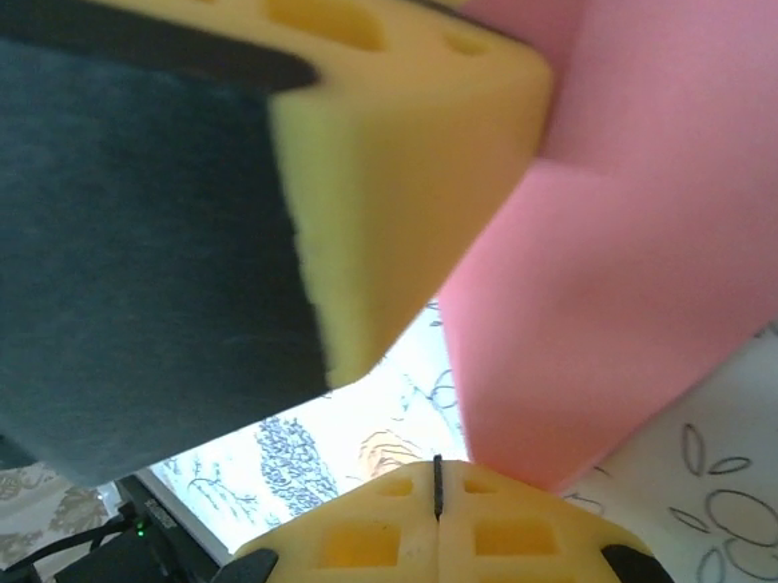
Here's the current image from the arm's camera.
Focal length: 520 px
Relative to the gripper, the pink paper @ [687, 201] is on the right.
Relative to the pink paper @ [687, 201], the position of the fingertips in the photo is lower.
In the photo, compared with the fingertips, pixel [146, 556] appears lower.
